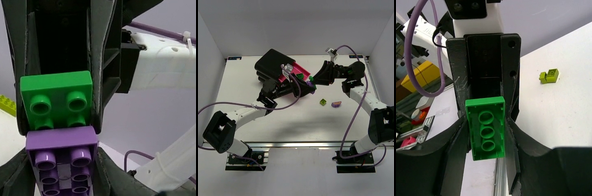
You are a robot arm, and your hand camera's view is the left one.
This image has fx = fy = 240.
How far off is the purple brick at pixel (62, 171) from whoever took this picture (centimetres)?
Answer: 12.5
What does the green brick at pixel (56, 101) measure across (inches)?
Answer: 1.2
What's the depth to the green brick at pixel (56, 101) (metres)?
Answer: 0.109
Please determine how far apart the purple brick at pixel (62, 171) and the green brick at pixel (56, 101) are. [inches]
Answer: 1.5
